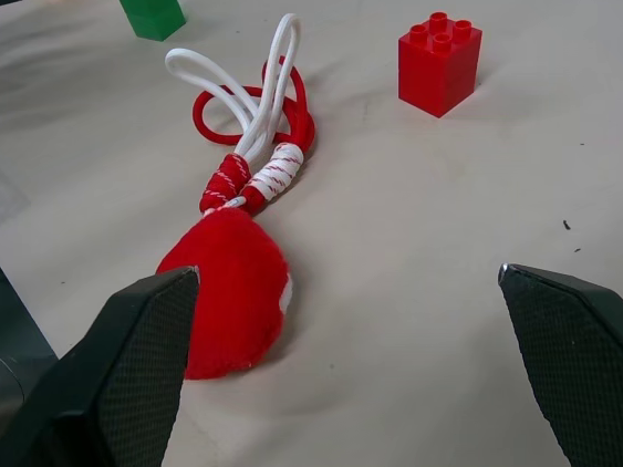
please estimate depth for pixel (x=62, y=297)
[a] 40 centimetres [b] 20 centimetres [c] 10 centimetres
b
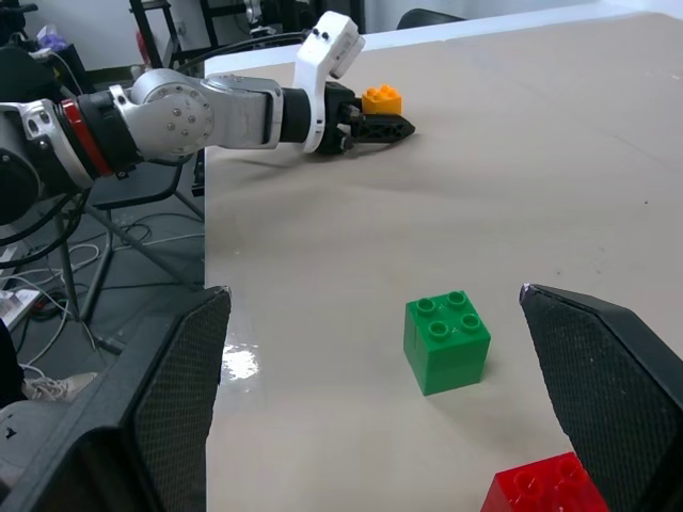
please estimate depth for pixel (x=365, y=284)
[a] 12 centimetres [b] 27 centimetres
b
